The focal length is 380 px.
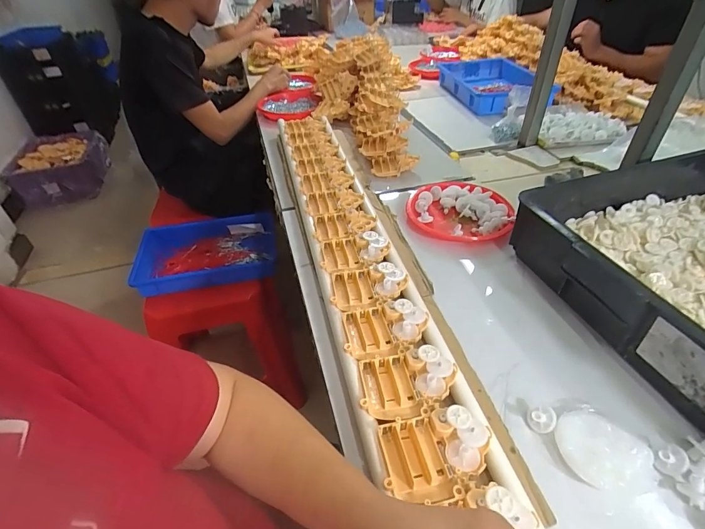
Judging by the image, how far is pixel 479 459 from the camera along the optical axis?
1.101ft

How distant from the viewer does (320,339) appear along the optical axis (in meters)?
0.483

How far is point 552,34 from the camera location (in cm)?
72.6

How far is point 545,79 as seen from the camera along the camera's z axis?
2.634 feet

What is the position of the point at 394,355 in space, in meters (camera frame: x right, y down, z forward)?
(0.046, 0.101, 0.425)

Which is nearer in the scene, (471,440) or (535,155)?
(471,440)

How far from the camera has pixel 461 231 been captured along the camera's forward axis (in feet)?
2.033

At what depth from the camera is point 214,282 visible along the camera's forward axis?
0.994 m

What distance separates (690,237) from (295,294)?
108.7 cm

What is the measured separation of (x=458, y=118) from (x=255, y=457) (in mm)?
1085

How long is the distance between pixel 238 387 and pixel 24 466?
19.7 cm

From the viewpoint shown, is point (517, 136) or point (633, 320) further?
point (517, 136)

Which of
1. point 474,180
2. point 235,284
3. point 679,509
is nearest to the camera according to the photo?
point 679,509

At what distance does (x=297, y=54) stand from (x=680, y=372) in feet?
5.794

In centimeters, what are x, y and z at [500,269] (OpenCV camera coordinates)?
(22.5, 0.7, 58.0)

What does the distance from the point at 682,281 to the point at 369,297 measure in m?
0.419

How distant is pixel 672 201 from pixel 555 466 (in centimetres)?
52.6

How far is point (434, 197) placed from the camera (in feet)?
2.348

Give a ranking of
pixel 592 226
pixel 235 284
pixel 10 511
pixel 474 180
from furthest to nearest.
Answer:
pixel 235 284 → pixel 474 180 → pixel 592 226 → pixel 10 511

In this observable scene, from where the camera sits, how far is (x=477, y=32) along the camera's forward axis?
1.579 m

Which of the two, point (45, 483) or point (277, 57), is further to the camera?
point (277, 57)

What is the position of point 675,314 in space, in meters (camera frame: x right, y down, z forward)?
(0.317, 0.049, 0.375)

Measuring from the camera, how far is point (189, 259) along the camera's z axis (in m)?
1.102
